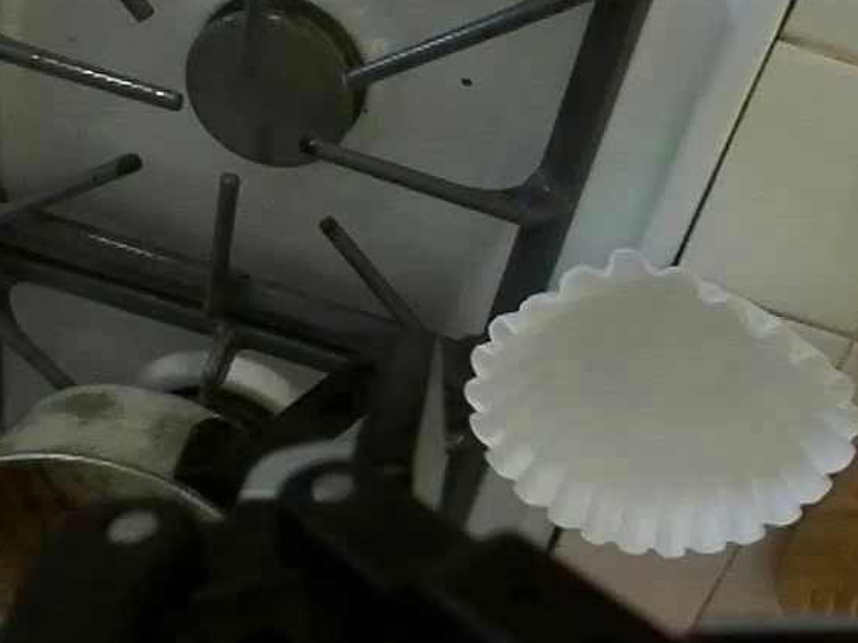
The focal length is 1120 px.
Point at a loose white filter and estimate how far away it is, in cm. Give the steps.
Position in the image: (661, 400)
Opposite edges: (489, 332), (822, 498)
Apparent size = √((822 − 489)² + (498 − 332)²) = 372 px
Physical size ≈ 14.8 cm
Depth = focal length × physical size ÷ apparent size = 1120 × 14.8 ÷ 372 = 44.6 cm
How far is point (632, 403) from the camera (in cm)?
49.0
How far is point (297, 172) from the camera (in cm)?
46.3
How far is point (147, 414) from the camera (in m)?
0.488
